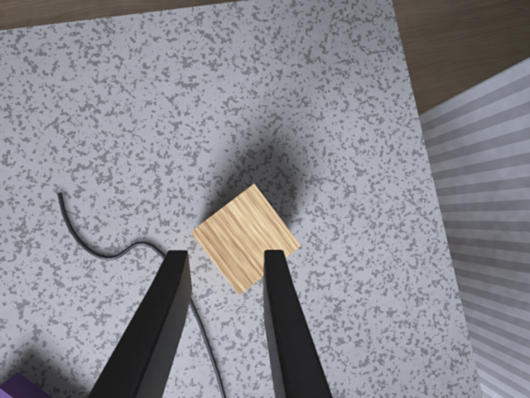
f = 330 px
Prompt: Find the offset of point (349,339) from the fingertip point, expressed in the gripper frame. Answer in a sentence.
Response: Point (349,339) is 3.7 inches right, 6.0 inches down and 2.9 inches forward.

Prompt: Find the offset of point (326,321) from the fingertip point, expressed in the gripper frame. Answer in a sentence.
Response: Point (326,321) is 2.9 inches right, 5.4 inches down and 3.2 inches forward.

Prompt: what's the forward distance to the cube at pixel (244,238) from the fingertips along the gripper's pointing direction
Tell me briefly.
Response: Approx. 2.9 inches.

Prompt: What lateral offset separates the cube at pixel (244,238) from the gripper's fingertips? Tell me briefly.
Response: About 0.2 inches right.

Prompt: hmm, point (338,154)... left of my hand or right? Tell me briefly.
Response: Easy: right.

